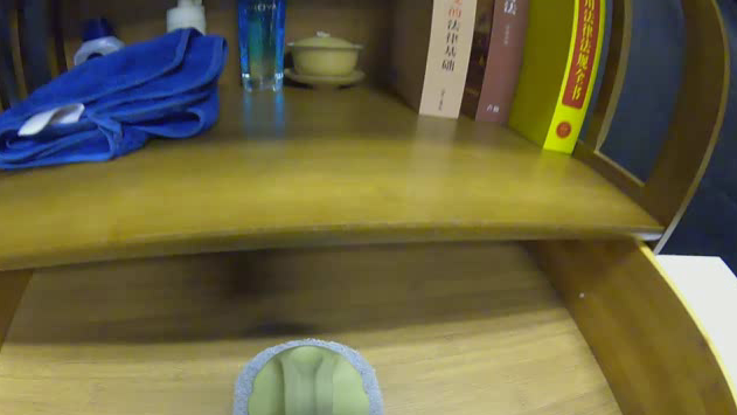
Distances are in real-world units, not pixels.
Question: How long would a straight line from the spot at column 313, row 251 to the spot at column 186, row 401 be? Reply in plain English.
Answer: The direct distance between the spot at column 313, row 251 and the spot at column 186, row 401 works out to 18.3 centimeters.

Question: In this image, is the spot at column 186, row 401 over 30 centimeters away from the camera? Return a boolean.
Answer: false

Question: Judging from the image, how far is the spot at column 289, row 151 from the spot at column 87, row 56? Reply in plain English.
Answer: Between the spot at column 289, row 151 and the spot at column 87, row 56, the distance is 32.7 centimeters.

Question: Need depth of the spot at column 289, row 151 from the camera. Reply in plain English.
Answer: In camera coordinates, the spot at column 289, row 151 has a depth of 23.9 centimeters.

